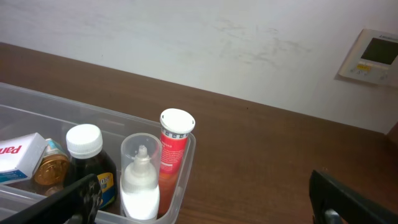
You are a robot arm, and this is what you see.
### How should I move, left or right, to get my gripper in line with the white bottle at x=140, y=180?
Left.

### From the jaws, how far left or right is the orange tube at x=174, y=149? In centimetres, please. Roughly is fine.
Left: 2 cm.

### what's the side-to-side gap from the fingers to the dark bottle at x=87, y=164
In centimetres, please. Roughly is fine.
Left: 11 cm.

